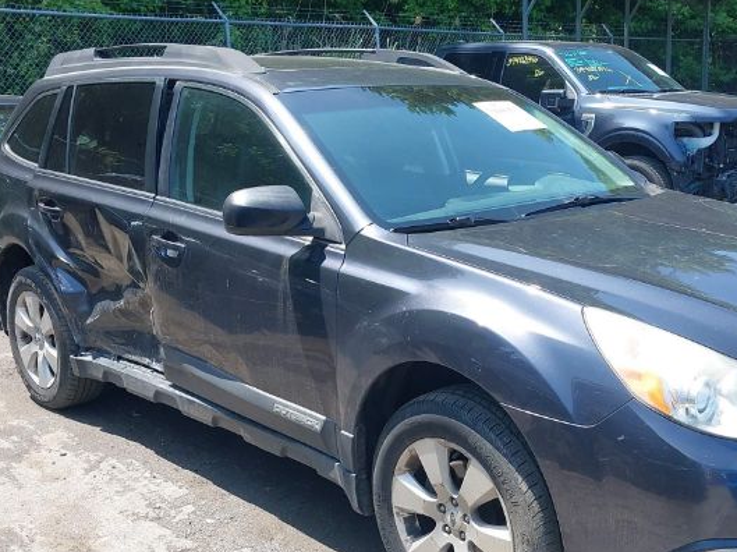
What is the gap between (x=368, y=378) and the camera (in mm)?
3339

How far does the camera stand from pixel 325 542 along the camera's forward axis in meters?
3.92

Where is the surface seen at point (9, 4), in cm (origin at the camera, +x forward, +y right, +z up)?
(1349, -465, 352)

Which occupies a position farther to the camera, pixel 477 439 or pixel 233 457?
pixel 233 457

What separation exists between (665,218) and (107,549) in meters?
2.53

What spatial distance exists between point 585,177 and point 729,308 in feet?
4.97

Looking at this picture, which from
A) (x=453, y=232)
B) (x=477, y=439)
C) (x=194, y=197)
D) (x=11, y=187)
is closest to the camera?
(x=477, y=439)

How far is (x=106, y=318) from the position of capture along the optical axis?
15.7 ft

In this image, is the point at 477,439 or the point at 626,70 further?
the point at 626,70

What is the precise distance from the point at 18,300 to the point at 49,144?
86 cm

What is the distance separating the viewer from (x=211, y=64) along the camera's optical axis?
4381 mm

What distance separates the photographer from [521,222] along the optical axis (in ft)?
12.0

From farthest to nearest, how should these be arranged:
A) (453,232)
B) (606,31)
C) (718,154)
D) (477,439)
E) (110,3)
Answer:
(606,31) → (110,3) → (718,154) → (453,232) → (477,439)

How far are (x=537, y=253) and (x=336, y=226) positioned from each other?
0.74m

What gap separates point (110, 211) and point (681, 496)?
3.00 meters

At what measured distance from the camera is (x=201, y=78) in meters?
4.32

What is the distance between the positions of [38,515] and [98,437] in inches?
35.1

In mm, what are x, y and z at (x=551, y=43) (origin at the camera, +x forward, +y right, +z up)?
(11041, 2030, 2577)

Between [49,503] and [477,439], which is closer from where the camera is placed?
[477,439]

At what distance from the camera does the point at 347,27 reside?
14.1m

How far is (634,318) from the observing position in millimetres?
2801

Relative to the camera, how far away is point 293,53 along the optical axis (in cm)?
553

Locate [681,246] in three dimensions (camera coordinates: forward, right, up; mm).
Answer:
(3446, 1104, 106)
